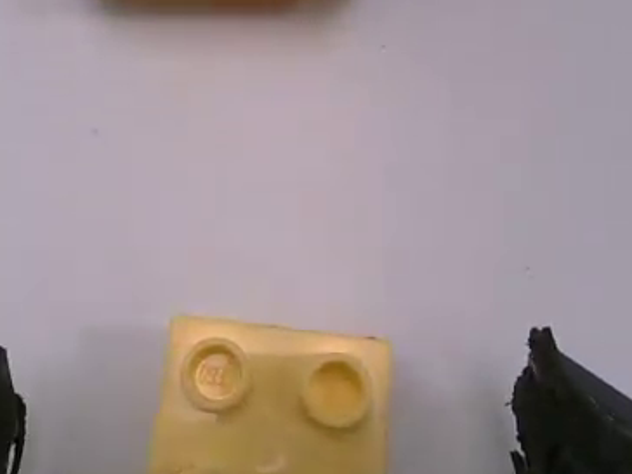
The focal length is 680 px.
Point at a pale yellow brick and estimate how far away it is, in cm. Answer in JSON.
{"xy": [269, 457], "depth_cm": 8.9}
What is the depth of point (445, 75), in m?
0.13
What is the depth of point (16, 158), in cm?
12.7
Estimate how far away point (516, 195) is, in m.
0.12
